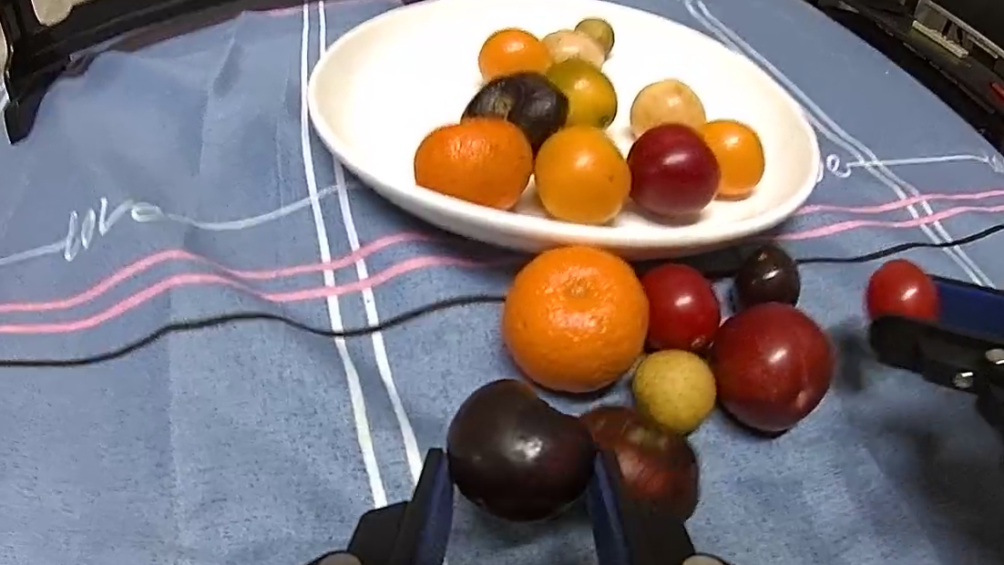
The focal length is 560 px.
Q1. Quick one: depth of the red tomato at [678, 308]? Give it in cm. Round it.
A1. Looks like 18 cm.

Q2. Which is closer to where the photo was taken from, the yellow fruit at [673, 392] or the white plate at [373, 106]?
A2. The yellow fruit is closer to the camera.

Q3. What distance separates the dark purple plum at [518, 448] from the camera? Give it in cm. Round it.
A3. The depth is 11 cm.

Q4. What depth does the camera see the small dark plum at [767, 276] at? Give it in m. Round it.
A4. That's 0.19 m.

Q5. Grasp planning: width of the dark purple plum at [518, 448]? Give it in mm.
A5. Approximately 31 mm.

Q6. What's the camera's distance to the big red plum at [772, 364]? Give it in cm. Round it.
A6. Somewhere near 15 cm.

